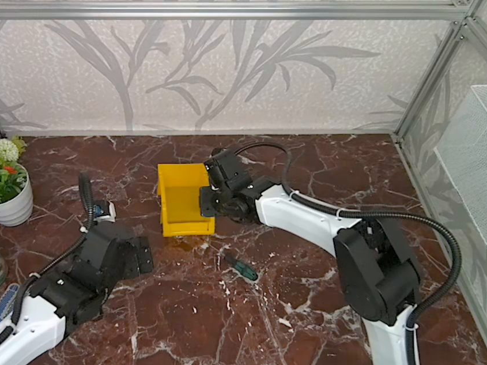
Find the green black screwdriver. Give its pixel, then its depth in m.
(247, 268), 0.943 m
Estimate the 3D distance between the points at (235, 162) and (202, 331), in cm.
36.2
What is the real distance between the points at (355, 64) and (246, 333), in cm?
73.3
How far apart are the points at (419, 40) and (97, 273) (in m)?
0.96
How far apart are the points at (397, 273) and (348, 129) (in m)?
0.79
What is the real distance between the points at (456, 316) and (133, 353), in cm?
68.3
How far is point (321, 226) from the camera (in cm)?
59.8
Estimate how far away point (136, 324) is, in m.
0.89
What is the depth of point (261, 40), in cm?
106.0
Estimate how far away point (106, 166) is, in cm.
117.3
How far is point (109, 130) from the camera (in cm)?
127.2
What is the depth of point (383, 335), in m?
0.58
